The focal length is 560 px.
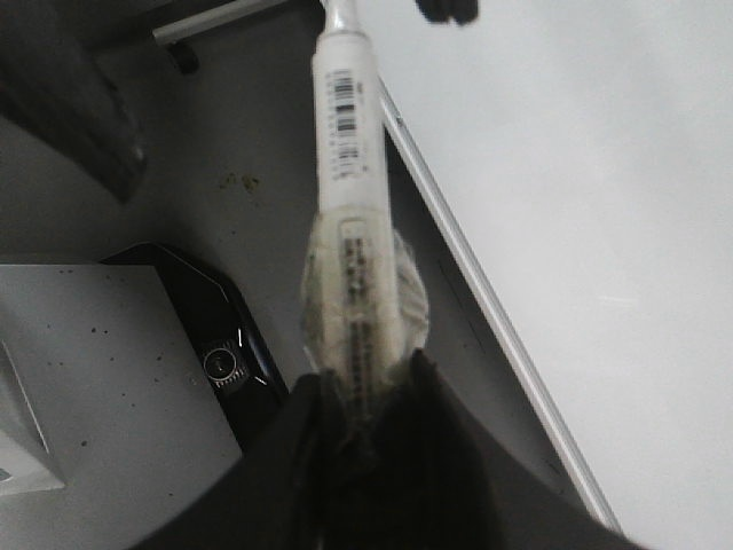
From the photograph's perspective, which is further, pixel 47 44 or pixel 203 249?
pixel 203 249

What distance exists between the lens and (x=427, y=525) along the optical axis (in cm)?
9.9

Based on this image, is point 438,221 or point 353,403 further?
point 438,221

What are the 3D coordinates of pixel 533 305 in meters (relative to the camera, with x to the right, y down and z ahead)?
(0.112, 0.029, 0.386)

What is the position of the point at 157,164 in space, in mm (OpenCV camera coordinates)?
(-403, -186, 1067)

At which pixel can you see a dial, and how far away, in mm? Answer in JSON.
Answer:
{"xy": [223, 345], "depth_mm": 900}

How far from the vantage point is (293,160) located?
1080 mm

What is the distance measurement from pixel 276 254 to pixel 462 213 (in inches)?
27.01

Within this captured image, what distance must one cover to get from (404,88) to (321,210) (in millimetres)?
328

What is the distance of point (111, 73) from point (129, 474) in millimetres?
822

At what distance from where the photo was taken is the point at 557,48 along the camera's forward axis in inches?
13.02

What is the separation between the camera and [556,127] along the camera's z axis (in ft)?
1.124

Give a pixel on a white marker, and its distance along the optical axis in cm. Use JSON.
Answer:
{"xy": [349, 138], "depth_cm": 12.0}

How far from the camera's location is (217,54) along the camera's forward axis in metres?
1.103

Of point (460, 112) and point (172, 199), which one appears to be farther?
point (172, 199)

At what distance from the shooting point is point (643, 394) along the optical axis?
341 millimetres

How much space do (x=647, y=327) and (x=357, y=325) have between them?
0.275m

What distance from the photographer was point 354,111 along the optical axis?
122 millimetres

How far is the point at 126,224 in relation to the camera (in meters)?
1.037
